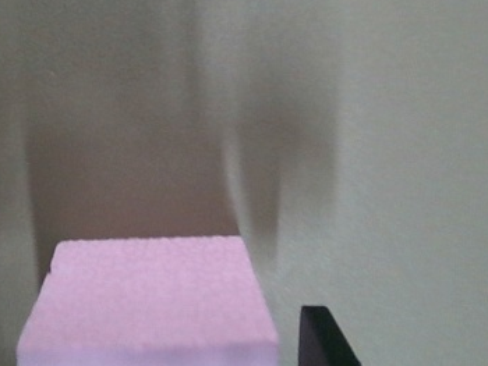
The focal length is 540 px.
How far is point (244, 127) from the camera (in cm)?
17.1
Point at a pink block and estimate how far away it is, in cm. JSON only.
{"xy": [148, 345], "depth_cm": 11.6}
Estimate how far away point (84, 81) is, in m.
0.166
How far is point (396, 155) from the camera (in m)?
0.175
